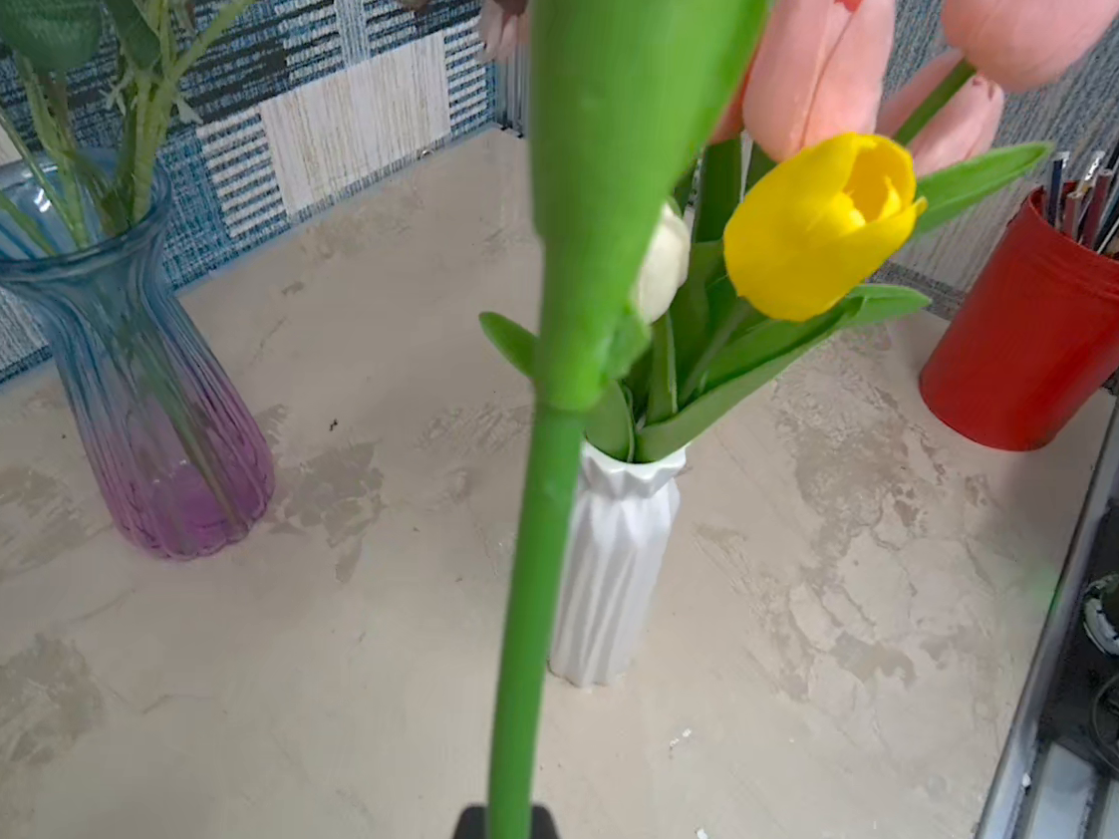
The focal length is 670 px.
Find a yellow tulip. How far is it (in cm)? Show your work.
Location: (828, 214)
Endpoints: (777, 166), (868, 277)
Apparent span = sqrt((868 - 777)^2 + (277 - 166)^2) = 144 px
Real span ≈ 3.2 cm
Distance from the camera = focal length * real span / apparent span = 670 * 3.2 / 144 = 14.9 cm
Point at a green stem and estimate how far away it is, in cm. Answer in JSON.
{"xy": [522, 696], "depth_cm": 6.8}
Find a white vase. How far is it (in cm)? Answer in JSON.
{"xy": [629, 496], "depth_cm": 27.7}
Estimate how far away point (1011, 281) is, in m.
0.469
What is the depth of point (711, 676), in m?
0.408
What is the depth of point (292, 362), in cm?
58.1
